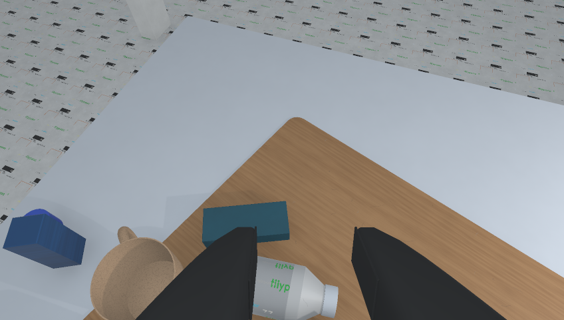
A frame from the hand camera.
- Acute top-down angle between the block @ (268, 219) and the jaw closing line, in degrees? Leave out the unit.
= 5
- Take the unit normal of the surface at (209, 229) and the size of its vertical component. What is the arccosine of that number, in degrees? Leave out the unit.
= 0
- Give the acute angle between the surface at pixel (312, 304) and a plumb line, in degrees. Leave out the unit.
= 47
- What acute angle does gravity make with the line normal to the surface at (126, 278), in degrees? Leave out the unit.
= 82
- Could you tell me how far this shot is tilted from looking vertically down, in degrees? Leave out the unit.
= 32
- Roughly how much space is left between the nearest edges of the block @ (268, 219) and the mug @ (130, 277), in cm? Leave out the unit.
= 3
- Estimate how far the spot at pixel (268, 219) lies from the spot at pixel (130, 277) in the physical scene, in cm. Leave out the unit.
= 17
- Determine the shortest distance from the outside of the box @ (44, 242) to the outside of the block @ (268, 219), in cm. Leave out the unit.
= 15
